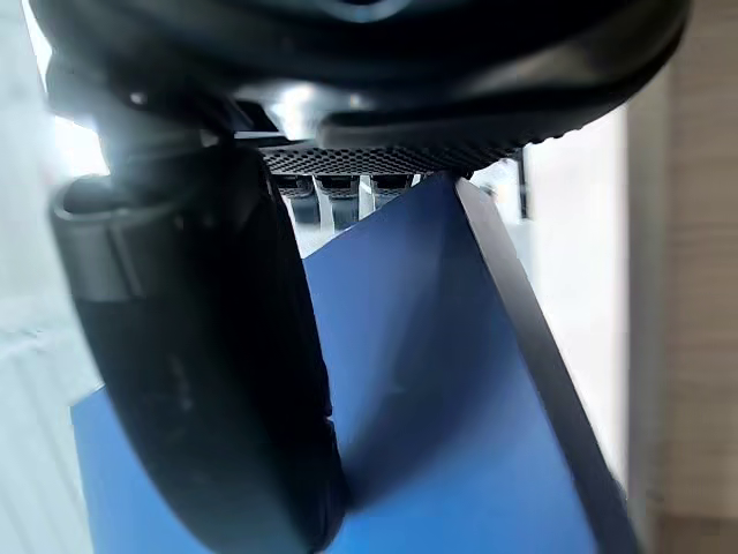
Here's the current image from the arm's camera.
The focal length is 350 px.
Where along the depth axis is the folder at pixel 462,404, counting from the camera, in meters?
about 0.074 meters
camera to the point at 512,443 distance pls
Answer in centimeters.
about 7.0 centimeters
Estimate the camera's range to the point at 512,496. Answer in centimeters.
about 6.9 centimeters
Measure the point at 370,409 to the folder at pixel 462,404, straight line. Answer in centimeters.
about 2.2 centimeters
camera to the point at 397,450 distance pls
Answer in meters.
about 0.079 meters
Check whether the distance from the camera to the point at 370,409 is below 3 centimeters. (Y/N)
N
